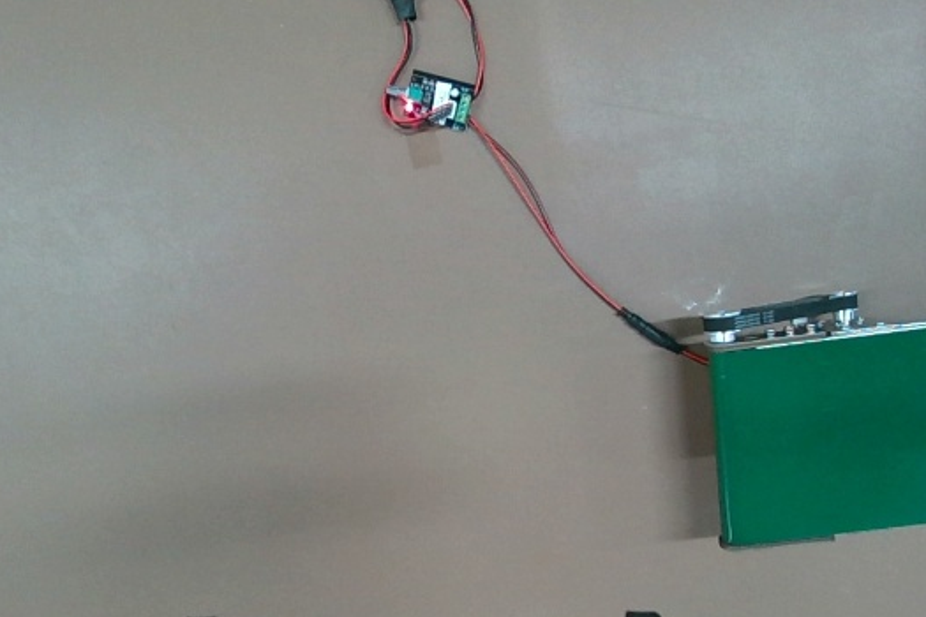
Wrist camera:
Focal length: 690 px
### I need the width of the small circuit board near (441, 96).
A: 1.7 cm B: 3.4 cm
B: 3.4 cm

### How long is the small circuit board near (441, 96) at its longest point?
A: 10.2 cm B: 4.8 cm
B: 4.8 cm

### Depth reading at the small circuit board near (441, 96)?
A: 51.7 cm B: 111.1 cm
A: 51.7 cm

